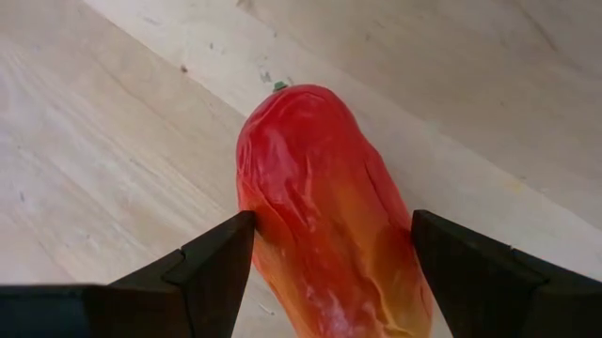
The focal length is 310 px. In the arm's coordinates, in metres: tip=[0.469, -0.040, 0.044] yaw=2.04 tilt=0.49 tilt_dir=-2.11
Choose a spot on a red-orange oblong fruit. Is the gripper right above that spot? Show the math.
Red-orange oblong fruit: at (335, 261)
Where the gripper would land: (332, 221)
Error right in the picture ~ 0.002 m
Error up in the picture ~ -0.012 m
Picture right, in the arm's axes = (cos(yaw), sin(yaw)) = (cos(2.04), sin(2.04)) = (-0.452, 0.892)
Picture up, in the arm's axes = (-sin(yaw), cos(yaw)) = (-0.892, -0.452)
Move = error right * picture right + error up * picture up = 0.002 * (-0.452, 0.892) + (-0.012) * (-0.892, -0.452) = (0.010, 0.007) m
New position = tip + move = (0.469, -0.040) + (0.010, 0.007) = (0.479, -0.033) m
Length of the move = sqrt(0.010**2 + 0.007**2) = 0.012 m
Lined up (within 0.02 m)? 0.012 < 0.02, so yes
